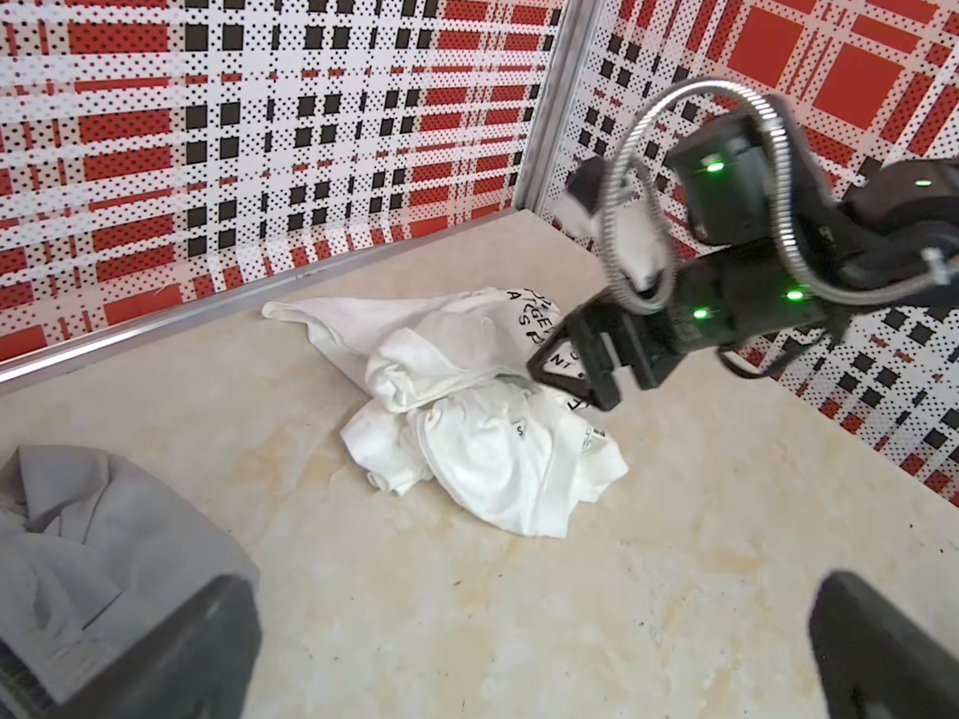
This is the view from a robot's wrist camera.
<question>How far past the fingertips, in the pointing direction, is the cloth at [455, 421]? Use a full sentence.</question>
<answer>The gripper's remaining advance to be level with the cloth at [455, 421] is 12.4 inches.</answer>
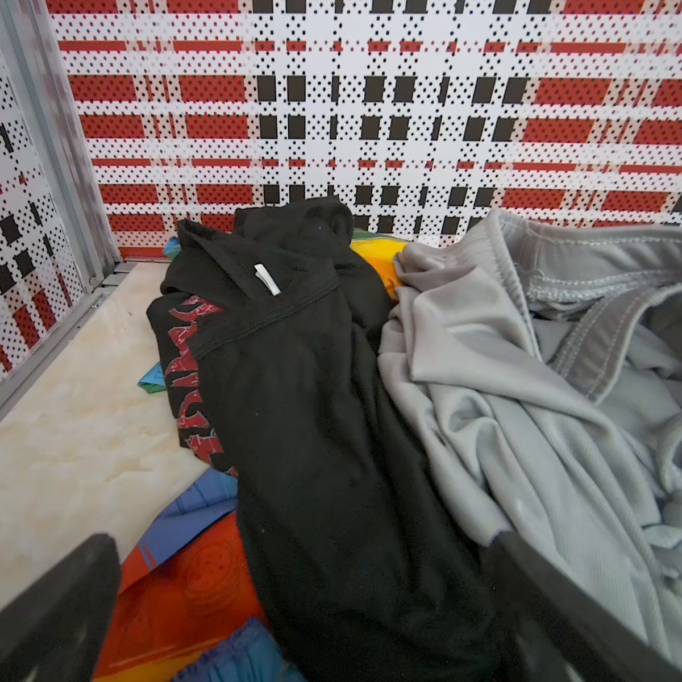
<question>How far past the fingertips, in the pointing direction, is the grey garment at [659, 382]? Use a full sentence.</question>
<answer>The gripper's remaining advance to be level with the grey garment at [659, 382] is 3.4 inches.</answer>
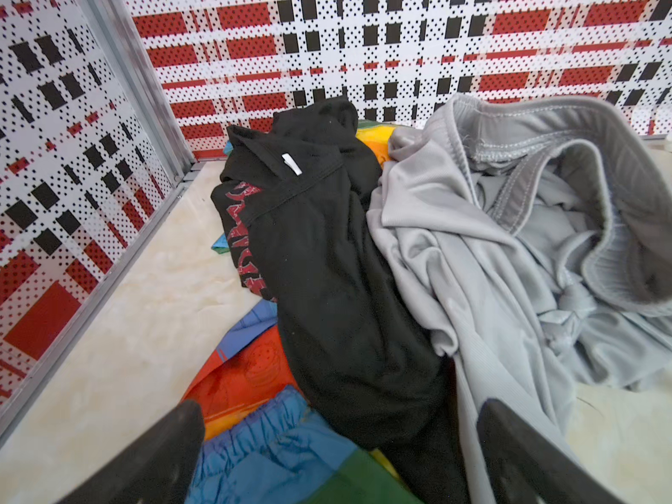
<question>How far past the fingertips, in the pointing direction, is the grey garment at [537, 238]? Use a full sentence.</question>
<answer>The gripper's remaining advance to be level with the grey garment at [537, 238] is 4.3 inches.</answer>
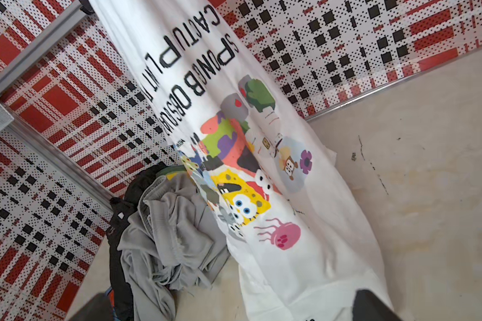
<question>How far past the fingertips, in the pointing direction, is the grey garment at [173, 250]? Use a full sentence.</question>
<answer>The gripper's remaining advance to be level with the grey garment at [173, 250] is 11.7 inches.</answer>
